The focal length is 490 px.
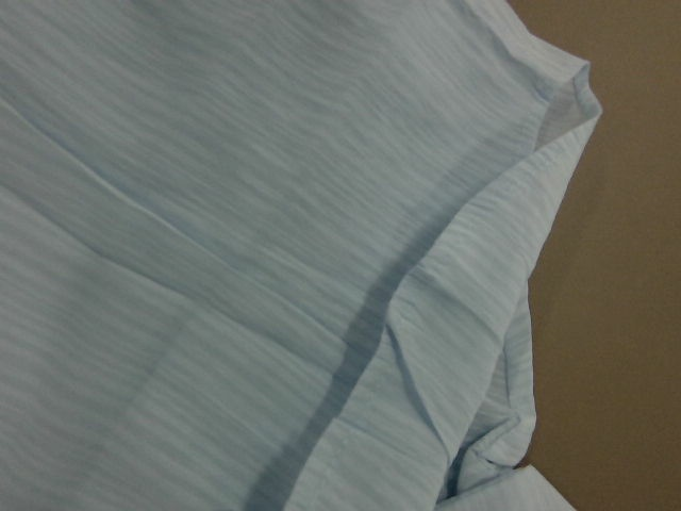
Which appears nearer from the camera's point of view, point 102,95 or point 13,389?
point 13,389

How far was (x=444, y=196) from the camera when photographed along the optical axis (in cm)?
20.5

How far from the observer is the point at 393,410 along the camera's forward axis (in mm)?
170

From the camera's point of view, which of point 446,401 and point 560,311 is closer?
point 446,401

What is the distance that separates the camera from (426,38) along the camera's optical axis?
208 mm

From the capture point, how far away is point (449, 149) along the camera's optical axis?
20.8 cm

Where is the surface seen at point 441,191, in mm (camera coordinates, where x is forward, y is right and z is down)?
(205, 41, -26)

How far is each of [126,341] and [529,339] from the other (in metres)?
0.152

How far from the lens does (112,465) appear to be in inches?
6.19

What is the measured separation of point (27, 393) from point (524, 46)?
235 millimetres

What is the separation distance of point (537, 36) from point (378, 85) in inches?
3.26

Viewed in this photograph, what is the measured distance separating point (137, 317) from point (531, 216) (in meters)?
0.148

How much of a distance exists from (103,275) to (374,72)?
0.428ft

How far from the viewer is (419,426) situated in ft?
0.560

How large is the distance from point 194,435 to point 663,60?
0.267 meters

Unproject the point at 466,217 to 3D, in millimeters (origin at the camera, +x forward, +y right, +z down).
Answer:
(182, 46, -13)

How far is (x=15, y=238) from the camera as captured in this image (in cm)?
16.5

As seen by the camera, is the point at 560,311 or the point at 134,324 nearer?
the point at 134,324

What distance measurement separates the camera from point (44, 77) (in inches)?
6.99

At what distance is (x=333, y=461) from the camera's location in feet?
0.543

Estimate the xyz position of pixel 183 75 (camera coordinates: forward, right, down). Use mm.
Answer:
(187, -60, -68)
